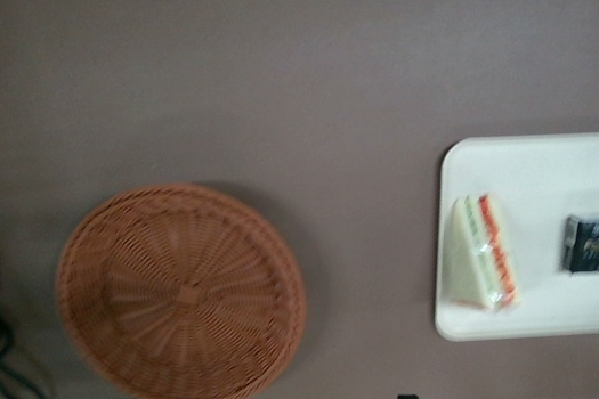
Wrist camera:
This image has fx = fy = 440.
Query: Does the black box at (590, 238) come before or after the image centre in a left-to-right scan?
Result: after
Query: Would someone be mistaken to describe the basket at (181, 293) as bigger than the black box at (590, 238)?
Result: no
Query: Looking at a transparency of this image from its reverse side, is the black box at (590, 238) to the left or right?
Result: left
